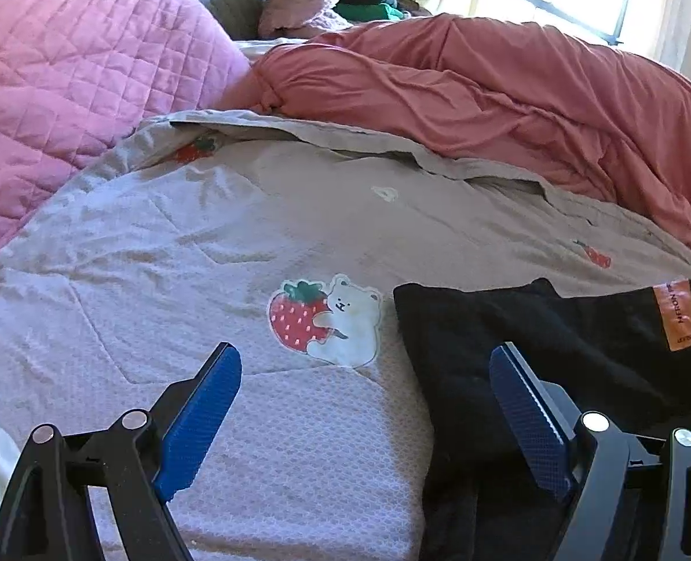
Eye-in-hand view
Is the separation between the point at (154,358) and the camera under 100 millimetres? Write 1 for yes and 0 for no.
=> 0
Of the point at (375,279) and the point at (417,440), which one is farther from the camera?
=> The point at (375,279)
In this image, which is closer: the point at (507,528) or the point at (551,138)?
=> The point at (507,528)
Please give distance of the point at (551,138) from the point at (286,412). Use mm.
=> Approx. 622 millimetres
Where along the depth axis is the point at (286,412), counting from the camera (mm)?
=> Approx. 202 millimetres
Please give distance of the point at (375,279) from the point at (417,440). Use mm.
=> Approx. 150 millimetres
